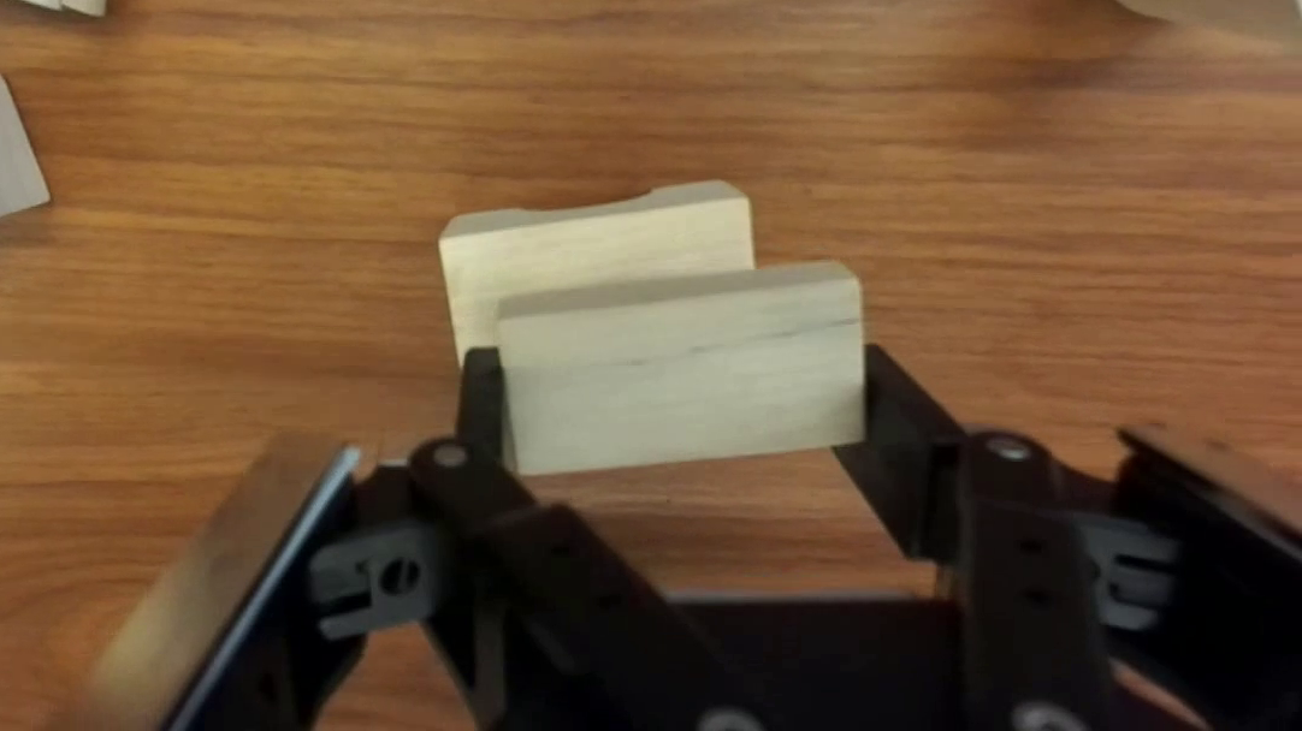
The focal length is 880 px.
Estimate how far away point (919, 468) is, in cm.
13.2
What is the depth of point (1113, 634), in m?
0.12
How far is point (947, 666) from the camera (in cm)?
8.5
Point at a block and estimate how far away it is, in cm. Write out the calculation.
Pixel: (673, 233)
Edge pixels: (446, 293), (745, 197)
Size in pixels = sqrt((745 - 446)^2 + (293 - 197)^2) = 314 px
Physical size ≈ 6.0 cm
Depth = focal length * physical size / size in pixels = 880 * 6.0 / 314 = 16.8 cm
